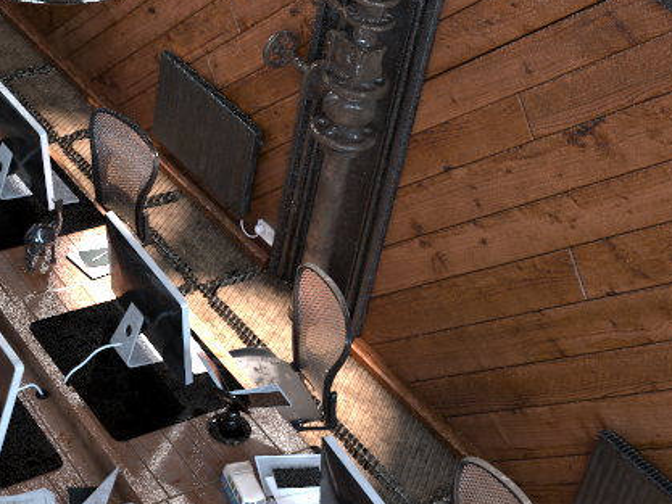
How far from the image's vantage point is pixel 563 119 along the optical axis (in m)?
6.32

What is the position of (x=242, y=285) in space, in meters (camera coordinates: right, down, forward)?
(-0.54, 0.19, 8.23)

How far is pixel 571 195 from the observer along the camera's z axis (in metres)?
6.40

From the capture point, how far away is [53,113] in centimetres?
935

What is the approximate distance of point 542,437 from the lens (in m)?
6.95

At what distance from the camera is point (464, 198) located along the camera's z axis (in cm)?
695

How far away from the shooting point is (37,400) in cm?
609

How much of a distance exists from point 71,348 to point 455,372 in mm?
2033

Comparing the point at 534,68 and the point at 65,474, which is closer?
the point at 65,474

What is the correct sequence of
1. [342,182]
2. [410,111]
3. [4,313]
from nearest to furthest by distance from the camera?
[4,313] < [410,111] < [342,182]

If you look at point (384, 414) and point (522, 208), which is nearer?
point (522, 208)

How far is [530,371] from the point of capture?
22.6 feet

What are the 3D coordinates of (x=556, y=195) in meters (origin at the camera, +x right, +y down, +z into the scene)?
(0.99, -0.26, 6.48)

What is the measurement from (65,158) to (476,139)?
126 inches

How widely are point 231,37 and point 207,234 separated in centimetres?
121

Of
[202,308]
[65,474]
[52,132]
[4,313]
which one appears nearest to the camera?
[65,474]

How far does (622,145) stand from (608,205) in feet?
0.96

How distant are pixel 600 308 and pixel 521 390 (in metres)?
0.74

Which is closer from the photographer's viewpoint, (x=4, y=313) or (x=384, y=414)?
(x=4, y=313)

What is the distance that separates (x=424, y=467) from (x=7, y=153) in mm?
2635

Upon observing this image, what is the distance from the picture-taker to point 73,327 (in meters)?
6.51

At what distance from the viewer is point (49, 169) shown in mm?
6903

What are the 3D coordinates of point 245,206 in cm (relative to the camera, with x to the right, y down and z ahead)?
(-53, -27, 838)
